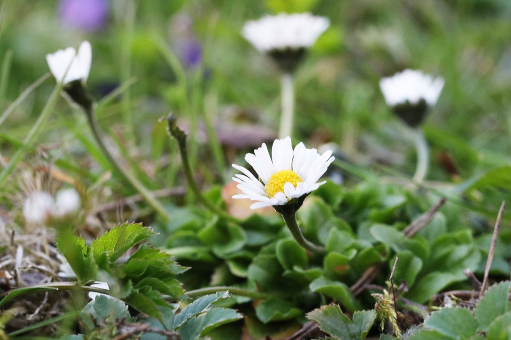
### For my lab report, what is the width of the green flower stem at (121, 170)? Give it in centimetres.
around 0.2 centimeters

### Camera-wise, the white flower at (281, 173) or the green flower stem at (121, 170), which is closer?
the white flower

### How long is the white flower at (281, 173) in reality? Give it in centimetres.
around 2.4 centimeters

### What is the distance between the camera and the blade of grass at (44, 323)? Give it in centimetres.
around 14.8 centimeters

